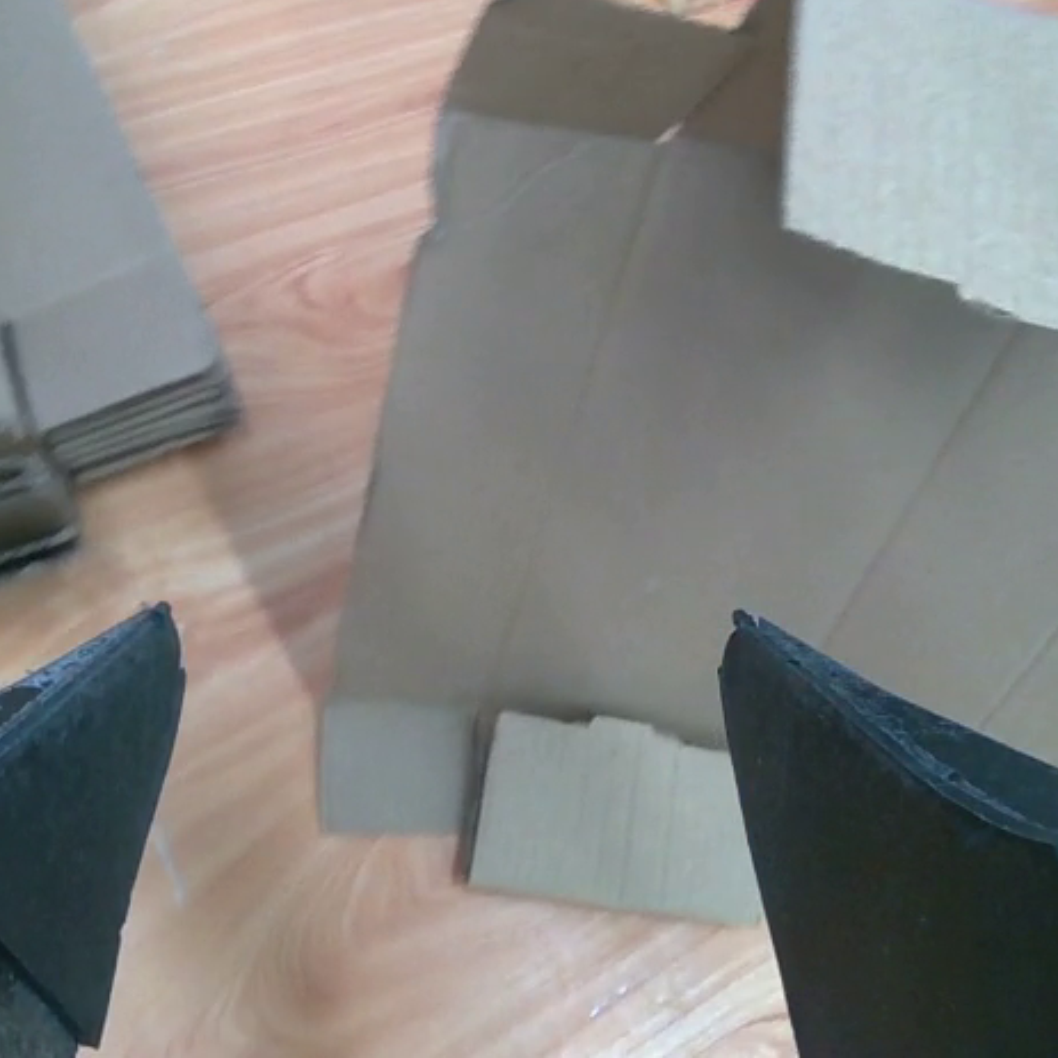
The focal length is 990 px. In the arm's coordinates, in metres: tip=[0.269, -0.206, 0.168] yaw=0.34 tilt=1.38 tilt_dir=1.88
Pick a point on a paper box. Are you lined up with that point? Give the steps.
Paper box: pixel (869, 362)
Spot straight below the gripper: (364, 828)
Error right in the picture ≈ 0.088 m
Error up in the picture ≈ 0.069 m
Picture right, in the arm's axes = (cos(yaw), sin(yaw)) = (cos(0.34), sin(0.34)) = (0.943, 0.333)
Picture up, in the arm's axes = (-sin(yaw), cos(yaw)) = (-0.333, 0.943)
Move = error right × picture right + error up × picture up = 0.088 × (0.943, 0.333) + 0.069 × (-0.333, 0.943) = (0.060, 0.094) m
New position = tip + move = (0.269, -0.206) + (0.060, 0.094) = (0.329, -0.112) m
Length of the move = √(0.060² + 0.094²) = 0.112 m
Lined up (within 0.02 m)? 0.112 ≥ 0.02, so no
